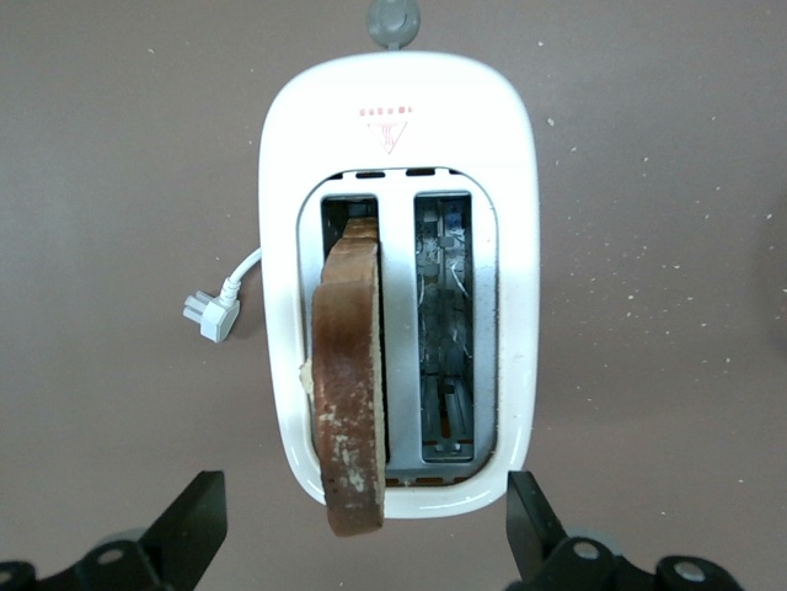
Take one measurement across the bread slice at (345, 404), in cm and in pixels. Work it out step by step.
Physical size ~ 11.7 cm
Edge pixels: (341, 239), (349, 536)
Size in pixels = sqrt((349 - 341)**2 + (536 - 239)**2) = 297 px
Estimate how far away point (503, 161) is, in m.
0.205
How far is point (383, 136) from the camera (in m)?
0.203
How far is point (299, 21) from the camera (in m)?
0.349
